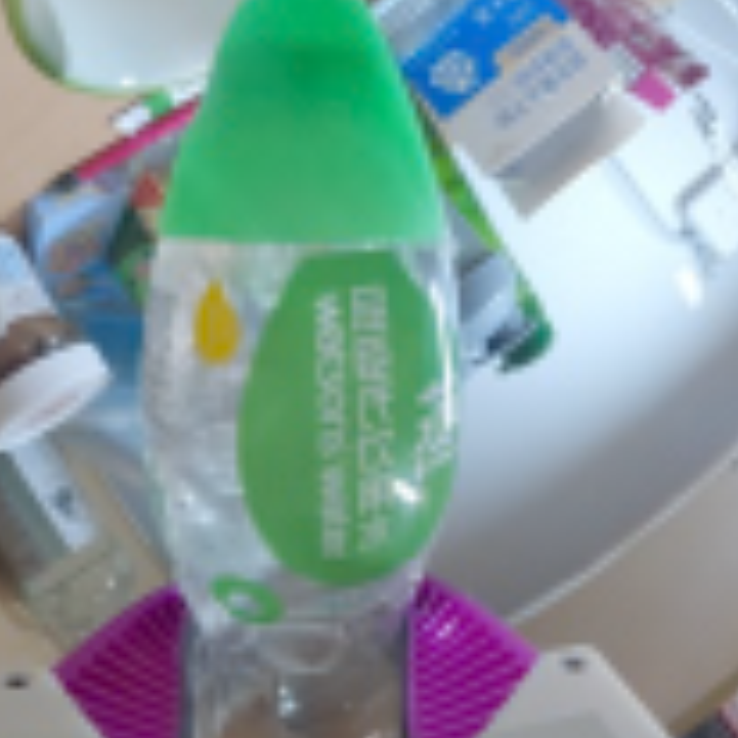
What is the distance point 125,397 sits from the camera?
39.9cm

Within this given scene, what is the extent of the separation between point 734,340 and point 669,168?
205 millimetres

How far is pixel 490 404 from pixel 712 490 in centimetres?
24.7

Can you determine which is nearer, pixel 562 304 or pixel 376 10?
pixel 376 10

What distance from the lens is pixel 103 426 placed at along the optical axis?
0.402m

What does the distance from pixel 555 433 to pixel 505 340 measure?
30.6 cm

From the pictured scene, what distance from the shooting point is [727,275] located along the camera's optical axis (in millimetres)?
622

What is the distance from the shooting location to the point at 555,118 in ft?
1.268

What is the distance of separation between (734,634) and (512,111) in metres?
0.371

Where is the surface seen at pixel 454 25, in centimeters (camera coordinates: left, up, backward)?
(-6.7, 23.9, -39.2)

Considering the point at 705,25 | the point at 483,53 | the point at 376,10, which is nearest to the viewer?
the point at 376,10

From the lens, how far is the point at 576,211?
629 millimetres

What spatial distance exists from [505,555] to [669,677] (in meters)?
0.327

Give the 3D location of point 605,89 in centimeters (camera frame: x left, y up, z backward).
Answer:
(-16.5, 18.4, -37.3)

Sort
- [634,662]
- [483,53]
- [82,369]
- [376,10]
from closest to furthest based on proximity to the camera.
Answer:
[82,369], [376,10], [634,662], [483,53]

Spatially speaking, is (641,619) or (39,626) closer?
(39,626)

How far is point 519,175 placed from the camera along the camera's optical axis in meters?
0.414

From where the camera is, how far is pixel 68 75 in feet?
0.379

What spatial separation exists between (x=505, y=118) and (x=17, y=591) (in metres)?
0.457

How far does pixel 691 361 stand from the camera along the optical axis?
62.8 cm

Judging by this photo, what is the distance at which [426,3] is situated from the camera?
34.8 cm

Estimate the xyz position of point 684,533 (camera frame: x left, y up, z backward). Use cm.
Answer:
(-26.8, -14.1, -46.8)

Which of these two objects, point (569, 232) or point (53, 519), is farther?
point (569, 232)
